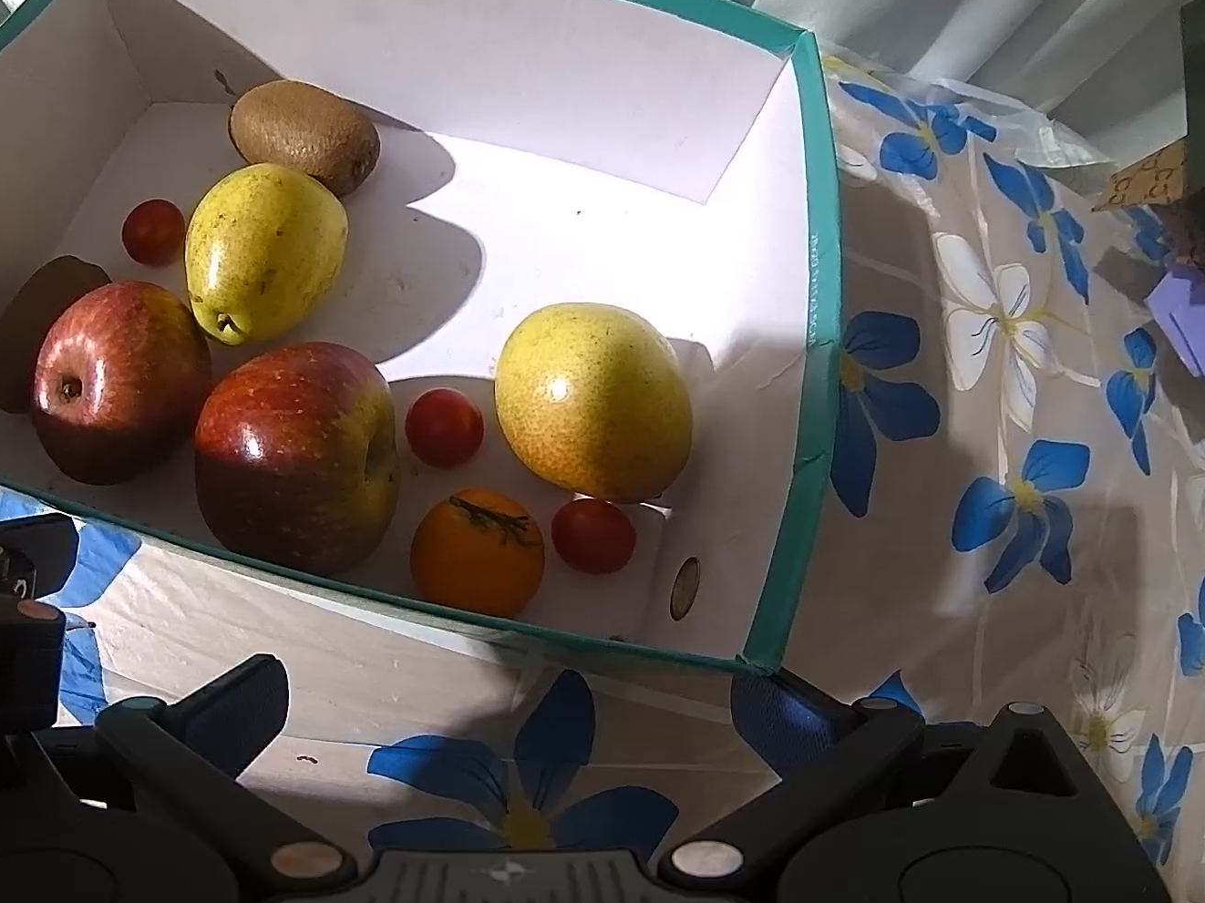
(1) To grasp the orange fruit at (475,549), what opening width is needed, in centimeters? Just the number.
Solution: 4.0
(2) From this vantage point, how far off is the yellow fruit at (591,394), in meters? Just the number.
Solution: 0.193
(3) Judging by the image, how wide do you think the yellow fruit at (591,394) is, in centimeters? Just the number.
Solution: 6.0
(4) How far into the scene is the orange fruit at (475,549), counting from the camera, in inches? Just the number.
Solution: 7.8
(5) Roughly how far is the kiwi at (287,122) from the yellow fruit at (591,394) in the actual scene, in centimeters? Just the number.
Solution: 16.3
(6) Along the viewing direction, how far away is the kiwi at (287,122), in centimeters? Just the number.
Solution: 22.6
